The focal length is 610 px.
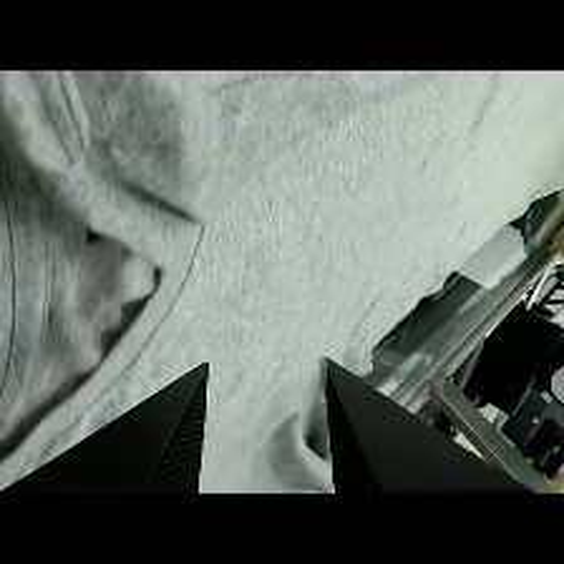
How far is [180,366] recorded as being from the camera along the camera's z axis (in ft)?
0.858

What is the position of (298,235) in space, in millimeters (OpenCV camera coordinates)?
(17, -26, 284)

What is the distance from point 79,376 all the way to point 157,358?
0.039 m

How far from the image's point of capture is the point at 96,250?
0.621 ft

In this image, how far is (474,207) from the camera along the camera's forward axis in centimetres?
47.7

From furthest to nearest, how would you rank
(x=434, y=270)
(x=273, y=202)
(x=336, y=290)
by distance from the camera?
(x=434, y=270), (x=336, y=290), (x=273, y=202)

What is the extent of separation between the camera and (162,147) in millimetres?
189

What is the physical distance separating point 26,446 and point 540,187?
558 mm

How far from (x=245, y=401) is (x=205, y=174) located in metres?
0.159

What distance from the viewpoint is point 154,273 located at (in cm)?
21.7

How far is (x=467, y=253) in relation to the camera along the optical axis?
528 mm

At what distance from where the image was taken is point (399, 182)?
1.122ft

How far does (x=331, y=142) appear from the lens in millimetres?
263

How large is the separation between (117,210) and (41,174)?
0.101ft

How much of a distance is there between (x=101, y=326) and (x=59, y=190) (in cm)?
5.8

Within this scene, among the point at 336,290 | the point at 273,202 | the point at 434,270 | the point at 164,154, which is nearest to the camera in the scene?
the point at 164,154

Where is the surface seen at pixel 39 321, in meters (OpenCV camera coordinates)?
(-0.069, 0.009, 0.186)

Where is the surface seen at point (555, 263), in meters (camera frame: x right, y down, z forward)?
(0.428, -0.041, 0.885)

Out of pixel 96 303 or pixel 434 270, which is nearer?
pixel 96 303

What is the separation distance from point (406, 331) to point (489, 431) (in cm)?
16.0

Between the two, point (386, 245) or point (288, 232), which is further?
point (386, 245)

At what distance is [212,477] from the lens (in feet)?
1.158

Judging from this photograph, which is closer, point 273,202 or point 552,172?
point 273,202
